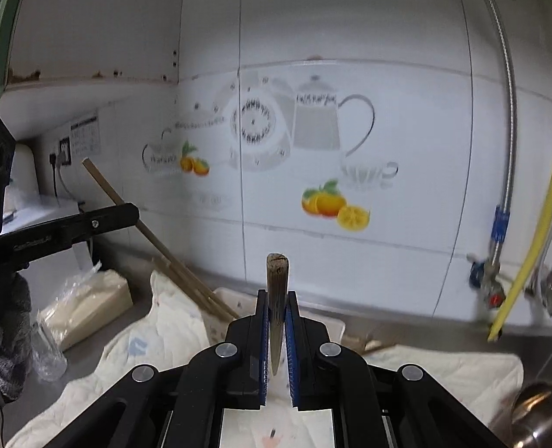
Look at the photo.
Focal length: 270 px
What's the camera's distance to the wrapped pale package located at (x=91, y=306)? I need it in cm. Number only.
46.2
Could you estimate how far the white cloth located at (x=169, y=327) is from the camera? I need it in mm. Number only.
476
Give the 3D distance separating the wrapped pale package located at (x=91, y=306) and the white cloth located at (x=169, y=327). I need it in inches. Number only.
7.6
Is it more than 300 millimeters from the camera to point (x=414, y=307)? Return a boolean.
True
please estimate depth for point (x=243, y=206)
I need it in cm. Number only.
42.9
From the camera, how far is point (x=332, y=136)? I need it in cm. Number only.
33.9
